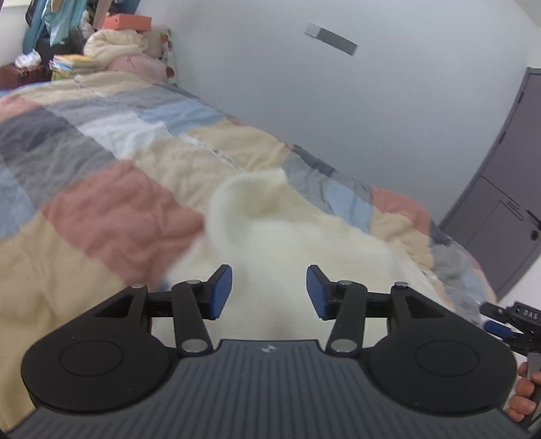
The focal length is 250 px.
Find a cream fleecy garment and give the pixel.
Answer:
[290,243]

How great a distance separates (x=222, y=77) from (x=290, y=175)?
4.568ft

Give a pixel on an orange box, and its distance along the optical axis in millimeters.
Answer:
(126,22), 1209 millimeters

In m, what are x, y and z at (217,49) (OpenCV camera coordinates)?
(-0.395, -1.152, 1.526)

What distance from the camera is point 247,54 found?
1.508 meters

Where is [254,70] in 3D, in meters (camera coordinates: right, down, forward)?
(-0.125, -0.964, 1.552)

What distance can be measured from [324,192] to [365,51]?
4.256 feet

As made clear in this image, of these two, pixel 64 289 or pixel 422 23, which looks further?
pixel 422 23

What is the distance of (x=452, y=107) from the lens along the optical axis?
1.321 meters

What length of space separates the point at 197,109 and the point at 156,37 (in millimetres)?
1470

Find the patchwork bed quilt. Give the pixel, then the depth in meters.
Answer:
(101, 142), 0.386 meters

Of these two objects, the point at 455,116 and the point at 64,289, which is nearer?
the point at 64,289

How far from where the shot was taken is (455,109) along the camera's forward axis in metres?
1.323

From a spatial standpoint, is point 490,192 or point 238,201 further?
point 490,192

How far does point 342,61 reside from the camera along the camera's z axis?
1.401 meters

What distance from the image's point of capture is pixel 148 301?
0.086 m

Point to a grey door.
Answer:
[507,188]

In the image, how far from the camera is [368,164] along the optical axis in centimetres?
167.0

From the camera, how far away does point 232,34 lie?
145.5 cm

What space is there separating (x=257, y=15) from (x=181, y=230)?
1705mm

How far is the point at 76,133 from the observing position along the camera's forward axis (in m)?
0.370
